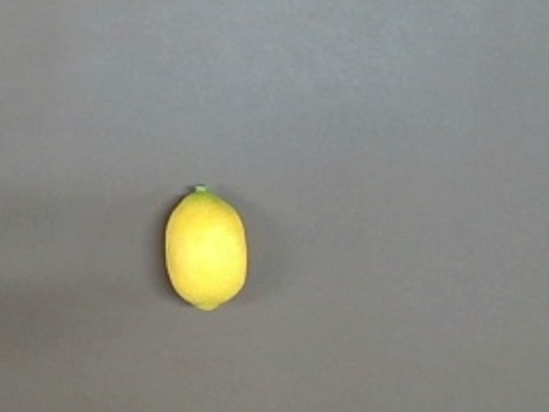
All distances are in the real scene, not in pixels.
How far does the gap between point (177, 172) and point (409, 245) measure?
19.4cm

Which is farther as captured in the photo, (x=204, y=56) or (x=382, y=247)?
(x=382, y=247)

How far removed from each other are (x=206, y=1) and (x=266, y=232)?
0.622 ft

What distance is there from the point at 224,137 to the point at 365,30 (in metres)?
0.14

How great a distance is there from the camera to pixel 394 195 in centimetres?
66.1

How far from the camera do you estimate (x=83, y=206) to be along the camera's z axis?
0.63m

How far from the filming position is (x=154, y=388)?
65.7cm

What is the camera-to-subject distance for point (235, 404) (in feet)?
2.19

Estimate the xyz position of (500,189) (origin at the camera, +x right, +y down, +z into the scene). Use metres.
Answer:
(0.176, -0.015, 0.672)

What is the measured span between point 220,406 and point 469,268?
0.23 meters

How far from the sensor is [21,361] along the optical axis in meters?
0.64

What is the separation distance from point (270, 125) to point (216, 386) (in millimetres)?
216

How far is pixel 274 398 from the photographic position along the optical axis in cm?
67.2

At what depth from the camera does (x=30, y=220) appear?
62.1cm

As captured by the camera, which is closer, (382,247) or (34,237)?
(34,237)

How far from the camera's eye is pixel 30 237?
0.62m

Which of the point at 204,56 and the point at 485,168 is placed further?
the point at 485,168

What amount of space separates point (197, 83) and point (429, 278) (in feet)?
0.80

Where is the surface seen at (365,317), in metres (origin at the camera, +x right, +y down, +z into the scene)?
(0.071, 0.089, 0.673)

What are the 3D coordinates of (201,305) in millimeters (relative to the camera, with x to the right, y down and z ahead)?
(-57, 75, 620)

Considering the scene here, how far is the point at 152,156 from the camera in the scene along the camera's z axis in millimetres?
628
